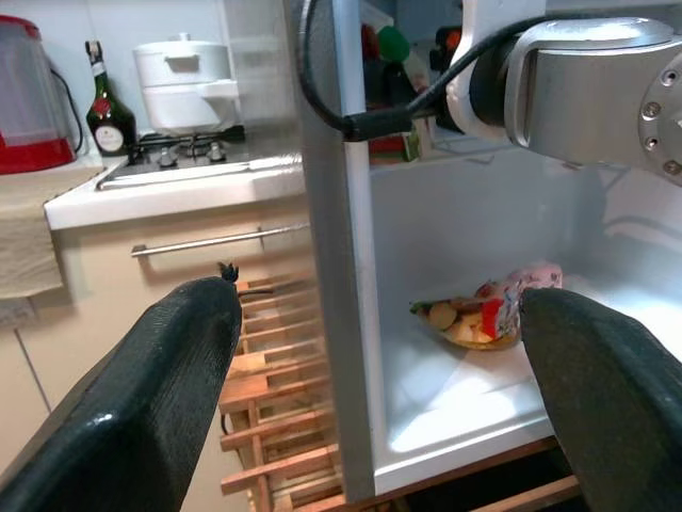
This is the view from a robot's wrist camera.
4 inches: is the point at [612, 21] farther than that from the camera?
yes
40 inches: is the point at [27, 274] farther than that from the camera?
no
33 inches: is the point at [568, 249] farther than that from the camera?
no
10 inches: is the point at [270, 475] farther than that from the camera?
yes
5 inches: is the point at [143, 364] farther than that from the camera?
no
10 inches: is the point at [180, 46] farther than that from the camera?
yes
